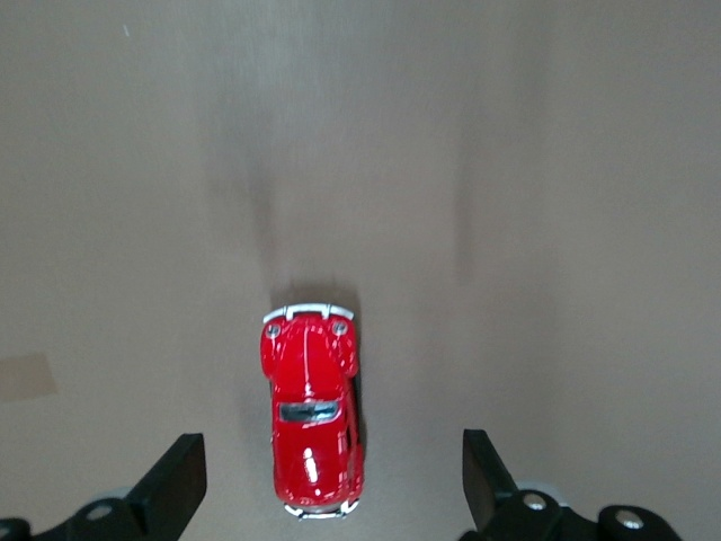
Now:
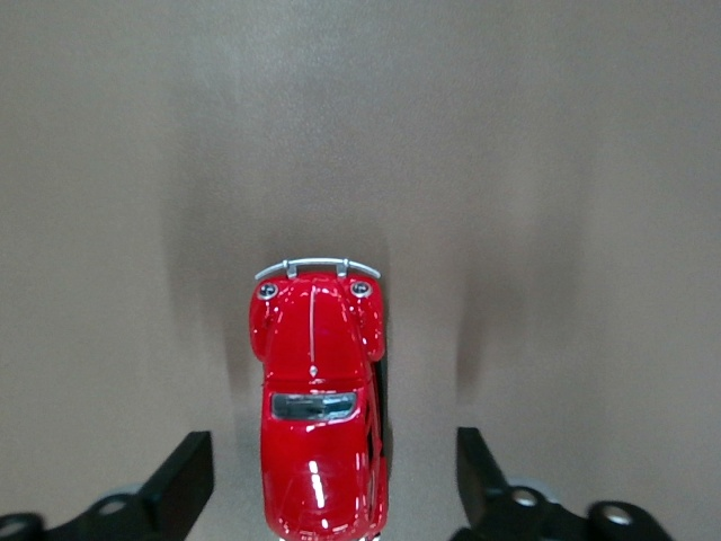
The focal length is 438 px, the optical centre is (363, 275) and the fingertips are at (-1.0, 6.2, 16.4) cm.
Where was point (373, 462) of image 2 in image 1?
[351, 448]
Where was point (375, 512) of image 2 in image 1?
[354, 483]
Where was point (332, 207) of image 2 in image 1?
[319, 266]
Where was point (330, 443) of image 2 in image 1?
[320, 436]
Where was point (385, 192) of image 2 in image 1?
[363, 251]
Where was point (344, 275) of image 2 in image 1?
[327, 318]
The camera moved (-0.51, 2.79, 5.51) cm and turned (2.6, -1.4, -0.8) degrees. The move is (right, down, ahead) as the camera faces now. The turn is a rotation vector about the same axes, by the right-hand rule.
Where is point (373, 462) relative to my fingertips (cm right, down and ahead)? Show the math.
In image 1: (351, 448)
Lens distortion: small
Corrected for the turn = (351, 448) rotated by (-2.6, 1.4, 0.8) degrees = (359, 471)
Disparity in x = 359 - 373 = -14 px
Pixels from centre = 359 - 363 = -4 px
Depth = (focal length × move right - pixels from centre × move ahead) / disparity = (438 × (-0.51) - (-4) × 5.51) / (-14) = (-223.38 - (-22.04)) / (-14) = -201.34 / (-14) = 14.4 cm
Right of the camera = (x - centre x) × depth / focal length = (373 - 363) × 14.4 / 438 = 0.3 cm
Down from the camera = (y - centre y) × depth / focal length = (462 - 275) × 14.4 / 438 = 6.1 cm
From the fingertips = (right, down, depth) - fingertips = (0.3, 6.1, 14.4) - (-1.0, 6.2, 16.4) = (1.3, -0.1, -2.0) cm
Between the fingers? yes
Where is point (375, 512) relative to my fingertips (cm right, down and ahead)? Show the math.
In image 1: (354, 483)
Lens distortion: small, but the shift is too small to rely on once the turn is undone
Estimated depth ≈ 15.0 cm
Right of the camera = (x - centre x) × depth / focal length = (375 - 363) × 15.0 / 438 = 0.4 cm
Down from the camera = (y - centre y) × depth / focal length = (512 - 275) × 15.0 / 438 = 8.1 cm
From the fingertips = (right, down, depth) - fingertips = (0.4, 8.1, 15.0) - (-1.0, 6.2, 16.4) = (1.4, 1.9, -1.4) cm
Between the fingers? no
